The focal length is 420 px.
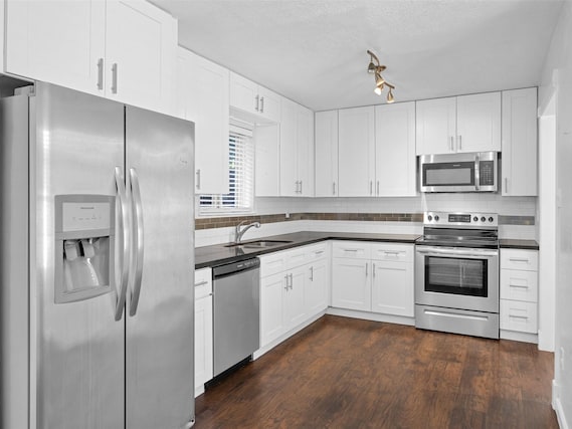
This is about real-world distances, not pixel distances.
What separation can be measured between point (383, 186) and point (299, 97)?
140cm

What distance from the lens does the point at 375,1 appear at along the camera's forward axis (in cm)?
238

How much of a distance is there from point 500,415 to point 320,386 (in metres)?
1.14

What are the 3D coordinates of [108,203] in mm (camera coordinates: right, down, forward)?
(-754, -47, 1787)

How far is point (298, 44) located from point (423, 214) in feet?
8.86

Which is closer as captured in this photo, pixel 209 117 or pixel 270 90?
pixel 209 117

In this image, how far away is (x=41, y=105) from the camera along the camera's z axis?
1560 millimetres

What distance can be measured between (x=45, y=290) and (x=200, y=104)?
1955 millimetres

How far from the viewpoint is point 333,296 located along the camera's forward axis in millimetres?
4773

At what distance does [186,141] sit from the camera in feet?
7.42

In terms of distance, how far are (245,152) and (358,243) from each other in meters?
1.58

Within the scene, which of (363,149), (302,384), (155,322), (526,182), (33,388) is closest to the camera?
(33,388)

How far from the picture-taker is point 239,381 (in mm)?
3033

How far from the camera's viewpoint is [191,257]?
2.29 m

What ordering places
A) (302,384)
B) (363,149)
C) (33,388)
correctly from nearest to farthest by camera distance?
(33,388)
(302,384)
(363,149)

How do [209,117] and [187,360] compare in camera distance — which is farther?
[209,117]

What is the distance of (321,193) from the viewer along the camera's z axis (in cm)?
520

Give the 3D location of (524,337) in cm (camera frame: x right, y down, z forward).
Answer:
(225, 116, 391)

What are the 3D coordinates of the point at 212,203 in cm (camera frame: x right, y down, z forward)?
(-68, -10, 387)

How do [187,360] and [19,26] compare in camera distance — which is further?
[187,360]

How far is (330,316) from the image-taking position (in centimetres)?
477

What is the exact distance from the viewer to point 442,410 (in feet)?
8.52

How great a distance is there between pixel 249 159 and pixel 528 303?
3041mm
